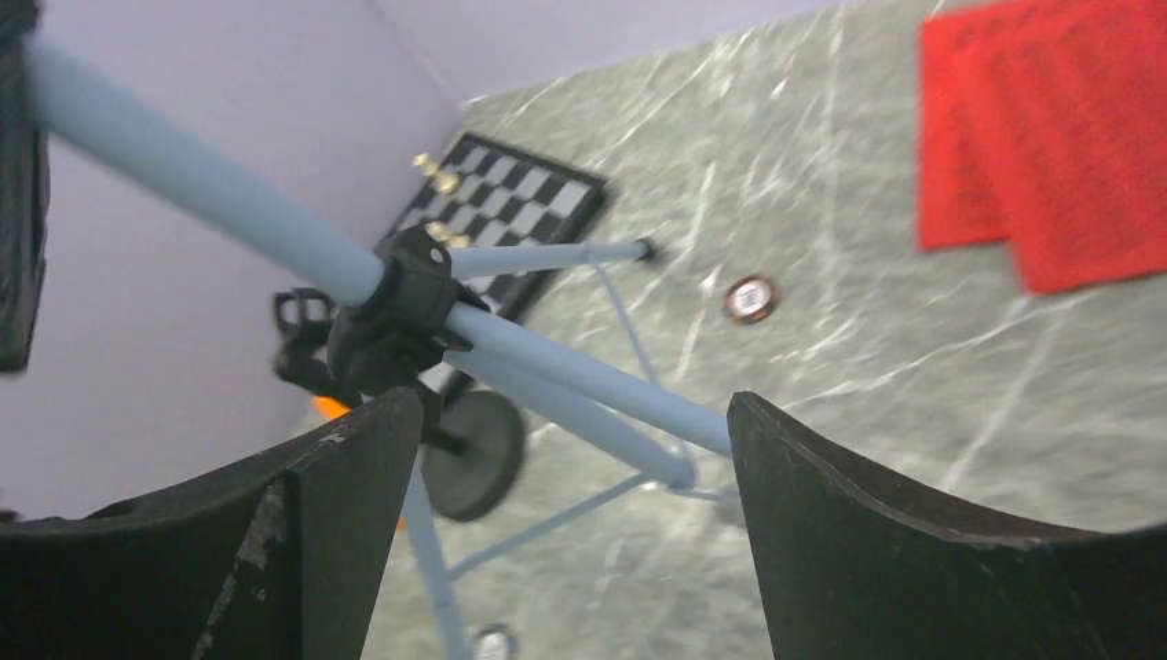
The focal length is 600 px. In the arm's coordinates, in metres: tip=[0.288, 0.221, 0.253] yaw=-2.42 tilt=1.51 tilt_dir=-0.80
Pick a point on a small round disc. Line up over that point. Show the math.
Small round disc: at (752, 296)
Spot straight below the gripper: (855, 583)
Offset right in the picture ≈ -0.023 m
Offset up in the picture ≈ 0.196 m
Picture right, in the arm's axes = (cos(yaw), sin(yaw)) = (cos(-2.42), sin(-2.42)) = (-0.751, -0.661)
Picture up, in the arm's axes = (-sin(yaw), cos(yaw)) = (0.661, -0.751)
Move = offset right × picture right + offset up × picture up = -0.023 × (-0.751, -0.661) + 0.196 × (0.661, -0.751) = (0.147, -0.132) m
Goal = tip + move = (0.288, 0.221) + (0.147, -0.132) = (0.435, 0.089) m
Distance to move = √(0.147² + (-0.132)²) = 0.198 m
Lined up before moving (within 0.02 m)? 0.198 ≥ 0.02, so no
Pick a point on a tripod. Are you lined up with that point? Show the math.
Tripod: at (427, 319)
Spot straight below the gripper: (855, 583)
Offset right in the picture ≈ -0.058 m
Offset up in the picture ≈ 0.047 m
Picture right, in the arm's axes = (cos(yaw), sin(yaw)) = (cos(-2.42), sin(-2.42)) = (-0.751, -0.661)
Picture up, in the arm's axes = (-sin(yaw), cos(yaw)) = (0.661, -0.751)
Move = offset right × picture right + offset up × picture up = -0.058 × (-0.751, -0.661) + 0.047 × (0.661, -0.751) = (0.075, 0.003) m
Goal = tip + move = (0.288, 0.221) + (0.075, 0.003) = (0.363, 0.224) m
Distance to move = √(0.075² + 0.003²) = 0.075 m
Lined up (within 0.02 m)? 0.075 ≥ 0.02, so no
